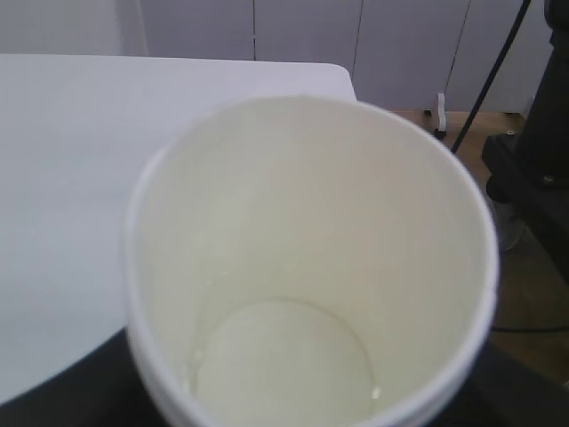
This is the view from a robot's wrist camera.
(1) Quick one: depth of the black stand at pixel (532, 152)? (Unit: cm)
Solution: 33.8 centimeters.
(2) how far away is the black stand at pixel (532, 152) from pixel (243, 285)
(Unit: cm)
Solution: 29.0 centimeters.
(3) how far pixel (115, 14) from pixel (104, 68)
(Unit: cm)
Solution: 87.2 centimeters.
(4) depth from camera for pixel (352, 222)
(Unit: cm)
Solution: 12.7 centimeters.
(5) Between pixel (428, 66) and pixel (115, 14), which is further from where the shot was taken?
Solution: Pixel (428, 66).
(6) What's the range from the camera to pixel (512, 401)? (Unit: cm)
Solution: 6.6 centimeters.
(7) Could you estimate how far pixel (243, 285) is from the camera? (Unit: cm)
Solution: 14.3 centimeters.
(8) Tell me the distance between pixel (352, 222) and pixel (383, 382). (Unit: cm)
Solution: 4.7 centimeters.
